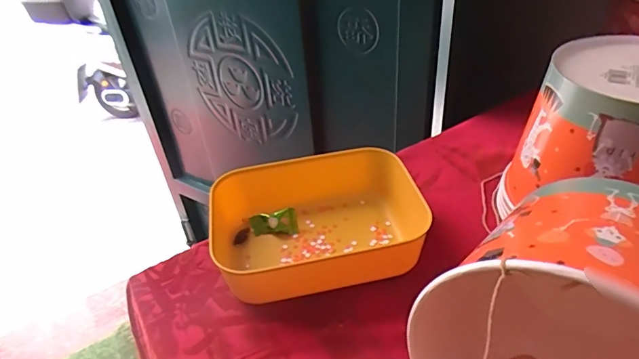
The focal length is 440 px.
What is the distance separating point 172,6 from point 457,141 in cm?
72.1

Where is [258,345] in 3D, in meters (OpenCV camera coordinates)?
(-0.050, 0.136, 0.357)

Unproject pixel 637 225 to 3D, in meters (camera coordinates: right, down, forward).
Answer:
(0.174, 0.025, 0.239)

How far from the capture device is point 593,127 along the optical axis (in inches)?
13.06

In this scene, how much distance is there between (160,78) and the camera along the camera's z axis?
108.7 centimetres

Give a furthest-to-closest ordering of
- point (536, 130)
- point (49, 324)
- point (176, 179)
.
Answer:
point (49, 324) → point (176, 179) → point (536, 130)

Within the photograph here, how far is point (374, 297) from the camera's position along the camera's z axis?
15.10 inches

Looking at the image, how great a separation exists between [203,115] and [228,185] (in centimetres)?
62.5

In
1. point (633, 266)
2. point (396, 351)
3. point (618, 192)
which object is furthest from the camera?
point (396, 351)

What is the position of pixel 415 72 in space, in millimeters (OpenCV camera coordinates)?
(134, -149, 609)

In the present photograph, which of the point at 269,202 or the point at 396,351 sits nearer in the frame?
the point at 396,351

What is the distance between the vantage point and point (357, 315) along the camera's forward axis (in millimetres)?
371

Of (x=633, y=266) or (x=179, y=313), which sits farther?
(x=179, y=313)

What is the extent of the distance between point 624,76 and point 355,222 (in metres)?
0.27

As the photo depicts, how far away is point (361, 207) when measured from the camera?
478 millimetres

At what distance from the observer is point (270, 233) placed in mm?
454

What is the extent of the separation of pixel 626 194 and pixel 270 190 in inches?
12.40

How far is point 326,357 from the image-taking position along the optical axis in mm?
344

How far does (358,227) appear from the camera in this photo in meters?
0.45

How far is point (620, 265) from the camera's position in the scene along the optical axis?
202 mm

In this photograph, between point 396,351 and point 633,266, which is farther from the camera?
point 396,351

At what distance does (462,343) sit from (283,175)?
0.26 m

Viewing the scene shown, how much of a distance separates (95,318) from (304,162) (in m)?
1.31
